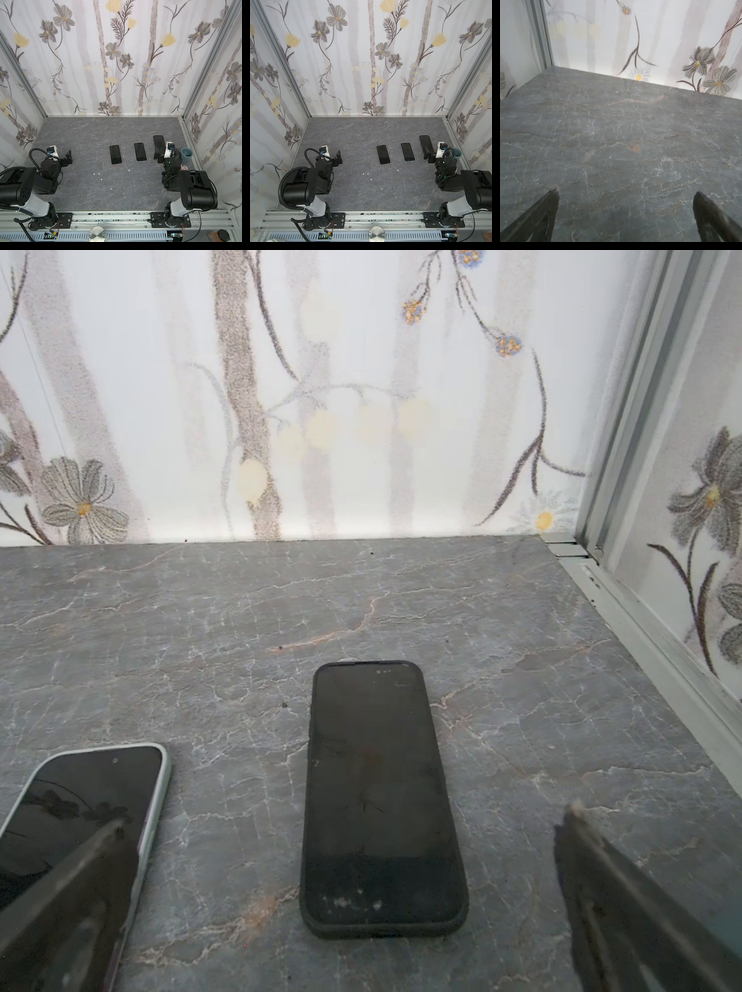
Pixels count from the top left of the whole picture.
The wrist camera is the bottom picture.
In this image, how far are the gripper's fingertips from the black slab at (x=380, y=802)?
a. 0.074 m
b. 0.132 m
c. 0.233 m
d. 0.412 m
b
